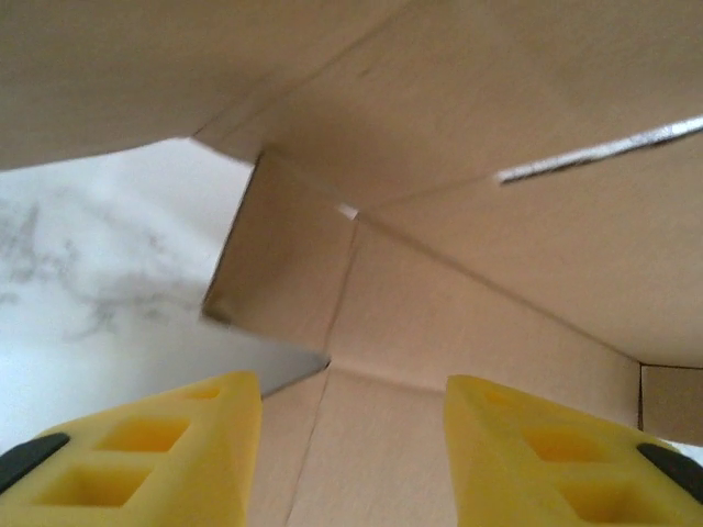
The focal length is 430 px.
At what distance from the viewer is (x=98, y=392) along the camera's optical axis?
12.9 cm

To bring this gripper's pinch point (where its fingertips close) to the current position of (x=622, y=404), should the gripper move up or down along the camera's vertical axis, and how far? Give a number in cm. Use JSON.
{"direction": "down", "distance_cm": 6.6}

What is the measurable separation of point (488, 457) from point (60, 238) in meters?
0.127

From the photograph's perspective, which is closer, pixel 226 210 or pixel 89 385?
pixel 89 385

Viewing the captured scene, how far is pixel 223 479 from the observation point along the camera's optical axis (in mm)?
72

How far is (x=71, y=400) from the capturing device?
0.126 meters

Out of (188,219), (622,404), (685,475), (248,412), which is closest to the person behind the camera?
(685,475)

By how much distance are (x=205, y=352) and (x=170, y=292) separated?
0.078 feet

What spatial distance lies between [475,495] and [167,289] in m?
0.110

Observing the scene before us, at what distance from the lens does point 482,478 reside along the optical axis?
0.231 ft

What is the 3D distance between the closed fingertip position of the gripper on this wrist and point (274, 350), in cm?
7.1

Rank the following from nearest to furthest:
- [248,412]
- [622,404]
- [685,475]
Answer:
[685,475] → [248,412] → [622,404]

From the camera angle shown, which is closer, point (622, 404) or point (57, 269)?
point (57, 269)

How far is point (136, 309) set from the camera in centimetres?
13.5

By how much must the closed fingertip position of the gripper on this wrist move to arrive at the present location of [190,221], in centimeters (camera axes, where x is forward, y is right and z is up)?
(4.9, -5.5, 4.3)

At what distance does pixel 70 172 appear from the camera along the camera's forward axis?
0.416ft

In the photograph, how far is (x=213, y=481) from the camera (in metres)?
0.068

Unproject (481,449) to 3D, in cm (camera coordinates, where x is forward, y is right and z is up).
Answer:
(7.1, 2.2, -3.1)

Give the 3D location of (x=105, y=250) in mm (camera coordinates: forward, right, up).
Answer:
(131, -75, 3)

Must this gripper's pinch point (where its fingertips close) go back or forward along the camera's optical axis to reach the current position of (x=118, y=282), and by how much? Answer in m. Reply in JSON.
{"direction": "forward", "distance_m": 0.038}

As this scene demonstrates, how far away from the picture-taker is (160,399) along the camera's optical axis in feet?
0.251

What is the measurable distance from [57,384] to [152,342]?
2.7 centimetres

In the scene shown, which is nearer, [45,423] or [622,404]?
[45,423]

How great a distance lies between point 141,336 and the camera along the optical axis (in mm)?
136

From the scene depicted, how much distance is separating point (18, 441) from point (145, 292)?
0.052 metres

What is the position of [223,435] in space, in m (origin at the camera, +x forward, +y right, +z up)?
(0.071, -0.021, -0.029)
